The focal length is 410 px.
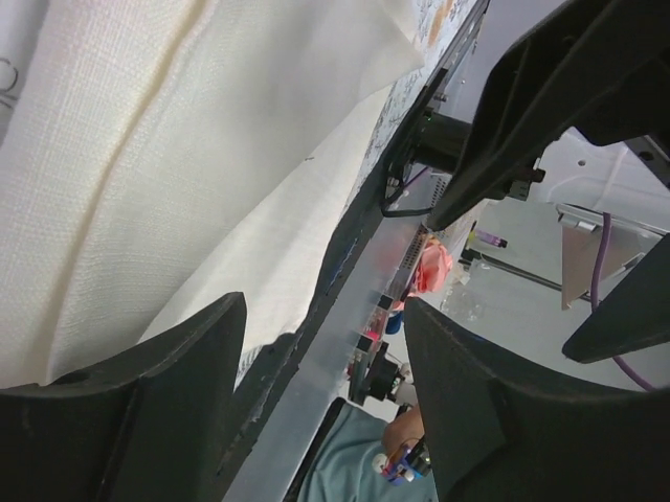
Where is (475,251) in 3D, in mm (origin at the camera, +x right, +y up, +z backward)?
(1105, 24, -3037)

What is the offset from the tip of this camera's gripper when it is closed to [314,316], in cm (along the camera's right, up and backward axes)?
(-1.0, -4.2, -24.9)

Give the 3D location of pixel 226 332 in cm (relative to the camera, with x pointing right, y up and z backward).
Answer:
(-3.0, -2.3, -12.4)

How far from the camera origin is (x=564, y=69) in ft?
0.398

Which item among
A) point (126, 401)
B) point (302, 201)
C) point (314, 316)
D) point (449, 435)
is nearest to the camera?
point (126, 401)

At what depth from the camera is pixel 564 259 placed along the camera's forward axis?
3.288ft

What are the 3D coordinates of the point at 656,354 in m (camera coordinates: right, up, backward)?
(2.117, -0.637, -2.600)

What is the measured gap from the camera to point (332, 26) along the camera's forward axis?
190 mm

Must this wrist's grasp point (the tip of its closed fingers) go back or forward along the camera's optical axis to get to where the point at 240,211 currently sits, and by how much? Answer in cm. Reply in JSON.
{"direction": "forward", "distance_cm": 2.8}

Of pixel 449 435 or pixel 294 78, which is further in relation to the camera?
pixel 294 78

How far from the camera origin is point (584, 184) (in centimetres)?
40.9

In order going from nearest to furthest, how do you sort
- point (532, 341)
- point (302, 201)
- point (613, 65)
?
point (613, 65), point (302, 201), point (532, 341)

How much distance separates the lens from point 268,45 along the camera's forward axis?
0.493ft

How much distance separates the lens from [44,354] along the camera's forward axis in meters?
0.100

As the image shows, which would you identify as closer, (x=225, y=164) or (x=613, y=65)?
(x=613, y=65)

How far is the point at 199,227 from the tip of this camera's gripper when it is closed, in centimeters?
5.5

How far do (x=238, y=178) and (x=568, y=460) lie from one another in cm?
14.5

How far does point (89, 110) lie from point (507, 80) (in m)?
0.152

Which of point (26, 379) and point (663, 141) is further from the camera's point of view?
point (663, 141)

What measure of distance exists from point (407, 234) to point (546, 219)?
2669mm

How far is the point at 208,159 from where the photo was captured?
0.474 ft

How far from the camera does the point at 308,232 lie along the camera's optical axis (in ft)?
0.899

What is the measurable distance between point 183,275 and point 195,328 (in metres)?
0.058

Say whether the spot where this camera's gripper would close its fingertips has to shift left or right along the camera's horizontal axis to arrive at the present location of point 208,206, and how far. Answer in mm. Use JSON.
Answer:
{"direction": "left", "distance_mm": 43}

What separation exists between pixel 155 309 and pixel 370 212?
324mm

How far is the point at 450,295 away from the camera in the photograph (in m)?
2.910

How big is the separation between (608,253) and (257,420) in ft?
2.648
